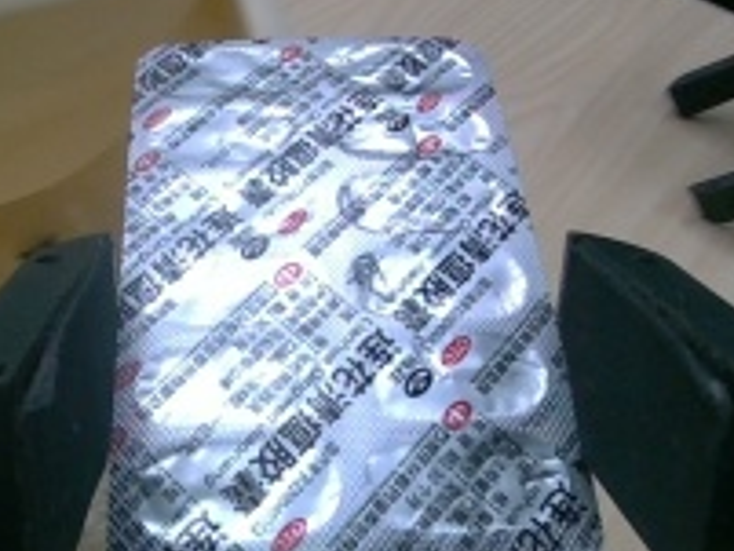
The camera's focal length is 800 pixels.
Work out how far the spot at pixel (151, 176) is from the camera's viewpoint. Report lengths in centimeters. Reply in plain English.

That's 11 centimetres.

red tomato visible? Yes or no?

no

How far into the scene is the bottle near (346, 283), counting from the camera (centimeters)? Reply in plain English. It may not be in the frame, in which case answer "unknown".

unknown

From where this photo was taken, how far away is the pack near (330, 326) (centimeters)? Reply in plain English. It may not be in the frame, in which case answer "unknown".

10 centimetres.

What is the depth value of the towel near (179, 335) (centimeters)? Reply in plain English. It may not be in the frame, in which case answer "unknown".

unknown

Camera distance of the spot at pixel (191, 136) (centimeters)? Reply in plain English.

11 centimetres or so.

